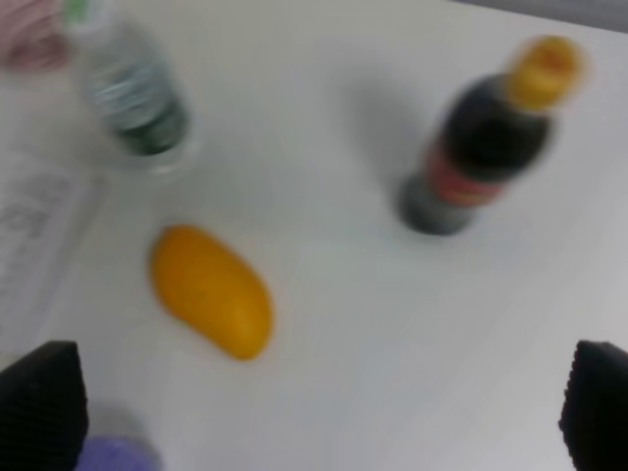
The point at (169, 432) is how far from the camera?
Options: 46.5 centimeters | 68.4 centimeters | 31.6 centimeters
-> 46.5 centimeters
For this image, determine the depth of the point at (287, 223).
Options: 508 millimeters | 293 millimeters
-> 508 millimeters
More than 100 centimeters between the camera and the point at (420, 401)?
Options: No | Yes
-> No
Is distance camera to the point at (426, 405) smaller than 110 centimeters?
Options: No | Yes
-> Yes
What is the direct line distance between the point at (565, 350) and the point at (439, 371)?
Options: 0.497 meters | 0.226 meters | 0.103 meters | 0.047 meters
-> 0.103 meters
